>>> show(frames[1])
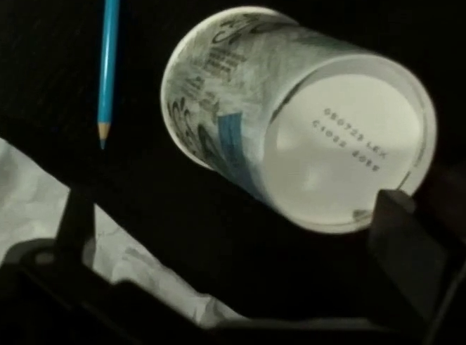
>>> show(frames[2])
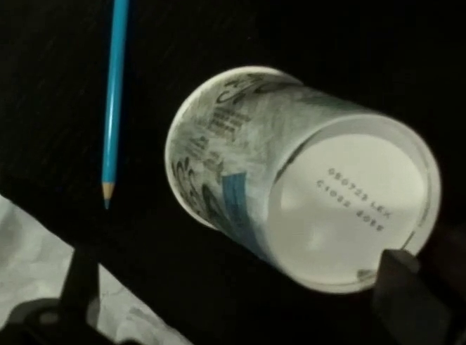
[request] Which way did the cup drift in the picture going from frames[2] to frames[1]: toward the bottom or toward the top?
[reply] toward the top
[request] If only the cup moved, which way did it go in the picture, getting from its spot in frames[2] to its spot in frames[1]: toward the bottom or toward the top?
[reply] toward the top
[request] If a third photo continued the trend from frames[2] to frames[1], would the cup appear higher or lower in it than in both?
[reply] higher
